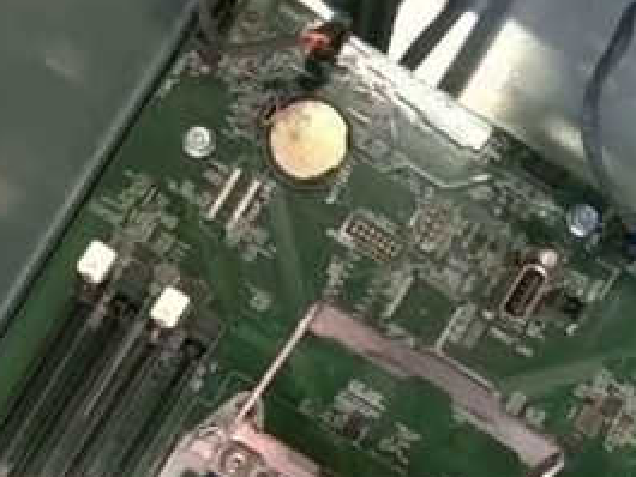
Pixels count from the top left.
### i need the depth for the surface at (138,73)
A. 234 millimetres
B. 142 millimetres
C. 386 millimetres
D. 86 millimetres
A

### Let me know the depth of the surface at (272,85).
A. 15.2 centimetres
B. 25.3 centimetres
B

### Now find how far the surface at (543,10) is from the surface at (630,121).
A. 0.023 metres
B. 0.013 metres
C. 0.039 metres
C

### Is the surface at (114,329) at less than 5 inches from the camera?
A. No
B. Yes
A

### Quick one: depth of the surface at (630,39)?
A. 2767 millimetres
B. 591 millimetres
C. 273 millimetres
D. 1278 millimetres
C

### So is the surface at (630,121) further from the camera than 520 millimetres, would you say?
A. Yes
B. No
B

